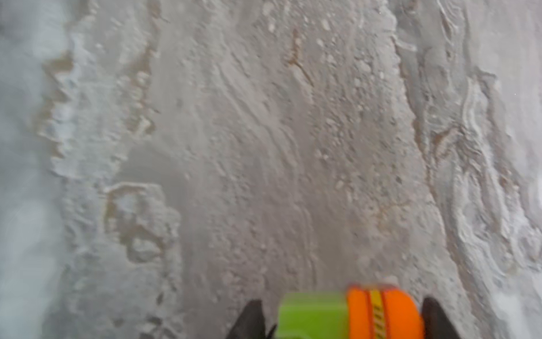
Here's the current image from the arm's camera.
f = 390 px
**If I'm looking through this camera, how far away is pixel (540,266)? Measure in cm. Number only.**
19.5

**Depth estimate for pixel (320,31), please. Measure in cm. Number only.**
14.2

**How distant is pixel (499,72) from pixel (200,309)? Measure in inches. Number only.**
6.9

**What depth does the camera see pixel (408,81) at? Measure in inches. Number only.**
6.3

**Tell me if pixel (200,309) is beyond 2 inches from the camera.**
Yes.

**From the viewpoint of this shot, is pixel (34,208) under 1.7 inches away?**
No.

